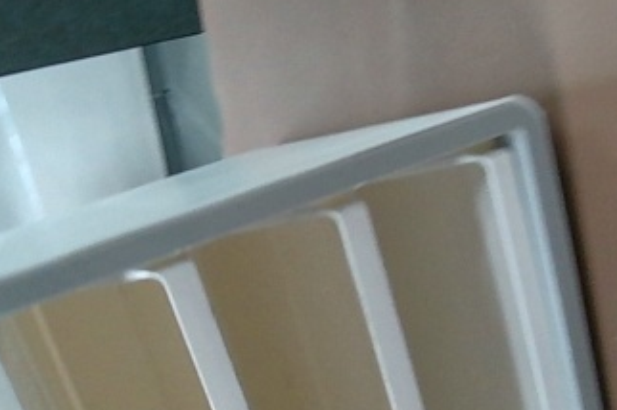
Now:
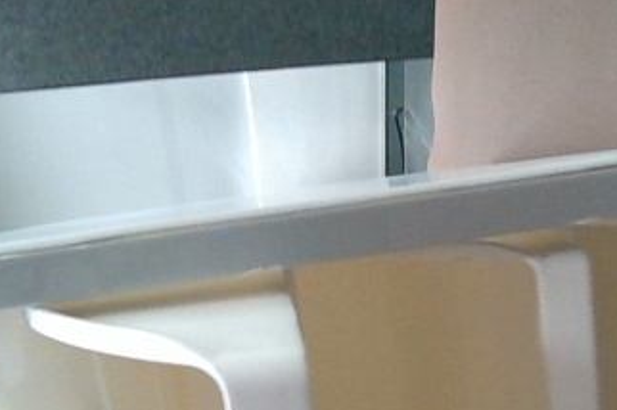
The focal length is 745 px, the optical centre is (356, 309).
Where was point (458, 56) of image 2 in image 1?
[233, 56]
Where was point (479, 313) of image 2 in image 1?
[306, 255]
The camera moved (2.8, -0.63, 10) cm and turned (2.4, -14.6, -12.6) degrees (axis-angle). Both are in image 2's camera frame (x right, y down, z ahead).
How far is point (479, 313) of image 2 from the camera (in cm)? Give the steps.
In image 1: (306, 255)
Lens distortion: small
Corrected for the turn = (306, 255) rotated by (-2.4, 14.6, 12.6) degrees = (506, 297)
Shift in x = 506 − 479 = 27 px
Pixels from centre = 506 − 356 = 150 px
Depth = (focal length × move right − pixels from centre × move ahead) ÷ shift = (745 × 2.8 − 150 × 10) ÷ 27 = (2086 − 1500) ÷ 27 = 586 ÷ 27 = 21.7 cm
